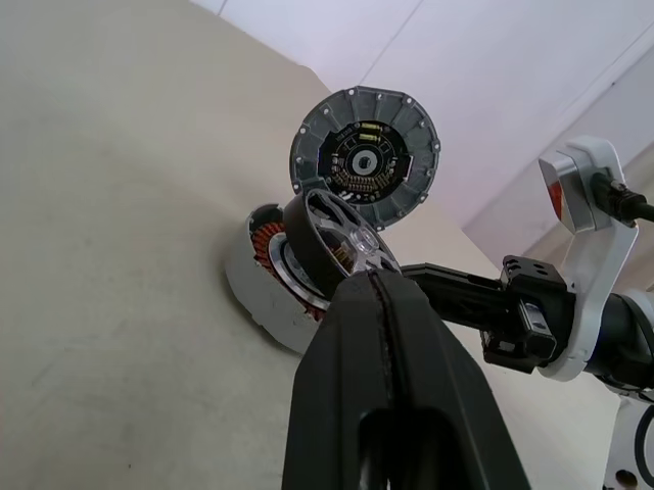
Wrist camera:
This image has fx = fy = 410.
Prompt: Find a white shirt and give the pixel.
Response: I'd need a view that shows the white shirt, and this one doesn't.

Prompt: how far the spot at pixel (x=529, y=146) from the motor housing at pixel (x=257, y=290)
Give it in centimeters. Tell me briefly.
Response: About 98.1 centimetres.

